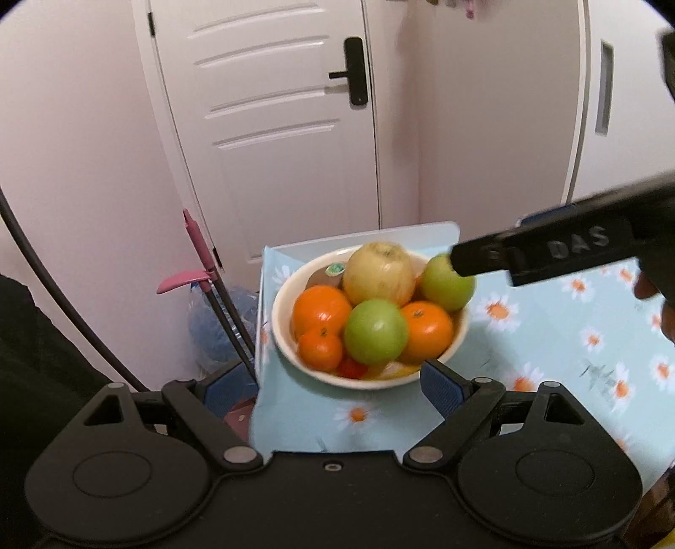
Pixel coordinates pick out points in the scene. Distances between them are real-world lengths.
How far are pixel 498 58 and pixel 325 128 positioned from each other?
0.712 metres

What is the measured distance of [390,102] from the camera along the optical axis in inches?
40.50

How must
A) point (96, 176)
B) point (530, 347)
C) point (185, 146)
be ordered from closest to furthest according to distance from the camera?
point (530, 347)
point (96, 176)
point (185, 146)

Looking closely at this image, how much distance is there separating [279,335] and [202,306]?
68.7cm

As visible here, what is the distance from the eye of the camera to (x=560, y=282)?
1.148 feet

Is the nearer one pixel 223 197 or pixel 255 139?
pixel 255 139

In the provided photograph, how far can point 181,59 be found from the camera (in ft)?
2.635

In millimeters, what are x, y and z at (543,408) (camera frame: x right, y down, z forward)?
(60, 33, 71)

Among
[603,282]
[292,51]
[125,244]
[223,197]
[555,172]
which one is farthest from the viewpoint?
[223,197]

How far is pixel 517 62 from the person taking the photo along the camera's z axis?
45.2 centimetres

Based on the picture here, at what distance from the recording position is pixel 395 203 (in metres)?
1.333

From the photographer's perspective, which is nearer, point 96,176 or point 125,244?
point 96,176

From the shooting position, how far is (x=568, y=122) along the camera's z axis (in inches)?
15.33

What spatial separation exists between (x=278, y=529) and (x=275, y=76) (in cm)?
121.2

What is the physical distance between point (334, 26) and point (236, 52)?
35.8cm

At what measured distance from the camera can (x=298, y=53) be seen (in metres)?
0.871

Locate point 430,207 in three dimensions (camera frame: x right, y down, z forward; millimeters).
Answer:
(403, -354, 1236)

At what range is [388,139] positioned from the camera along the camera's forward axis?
1127 millimetres

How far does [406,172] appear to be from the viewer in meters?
1.237

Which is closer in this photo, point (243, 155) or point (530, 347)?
point (530, 347)

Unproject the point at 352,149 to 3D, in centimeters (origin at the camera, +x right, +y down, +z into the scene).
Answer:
(7.5, -55.9, 114.6)

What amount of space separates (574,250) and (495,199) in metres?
0.762

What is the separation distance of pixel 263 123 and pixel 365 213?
1.913ft
